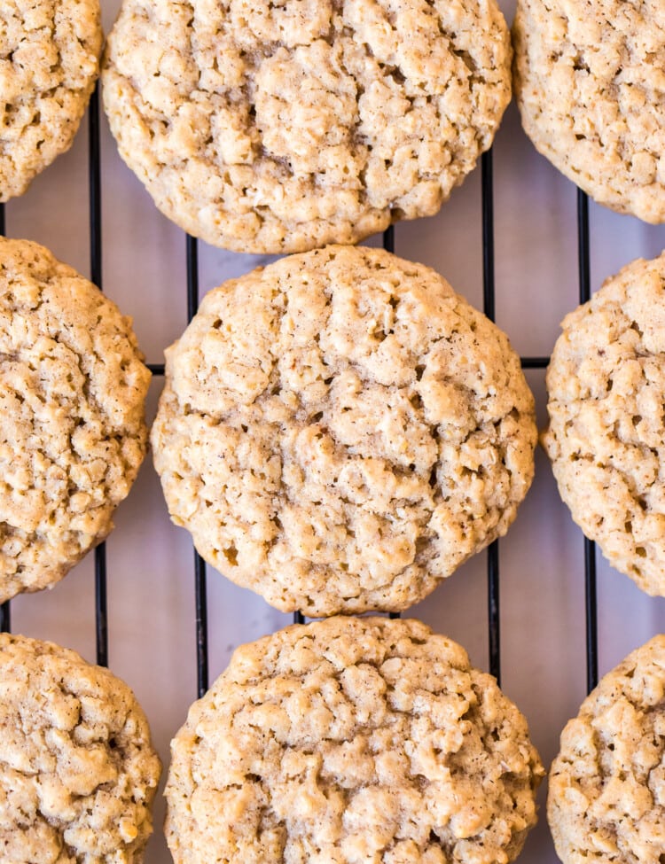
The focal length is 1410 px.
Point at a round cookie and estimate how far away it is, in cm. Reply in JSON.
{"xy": [343, 430], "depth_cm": 27.6}
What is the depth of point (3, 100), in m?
0.279
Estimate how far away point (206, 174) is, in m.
0.282
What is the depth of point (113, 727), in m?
0.277
